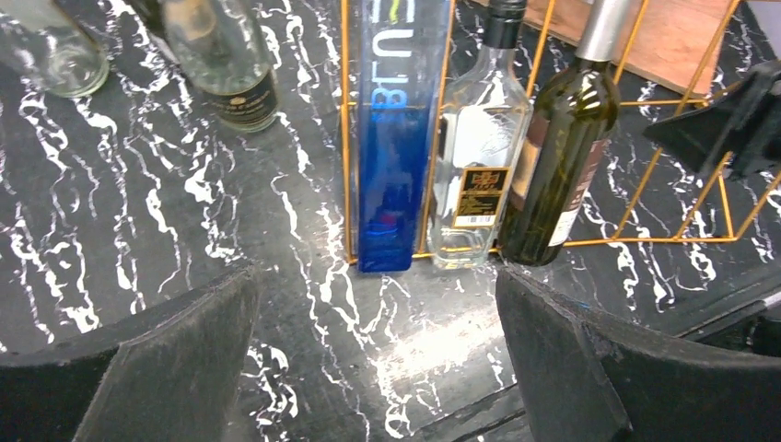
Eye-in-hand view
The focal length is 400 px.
sideways offset of the blue bottle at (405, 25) from fingertips ... right 1.7 cm
the blue bottle forward distance from tips along the approach axis ... 19.5 cm
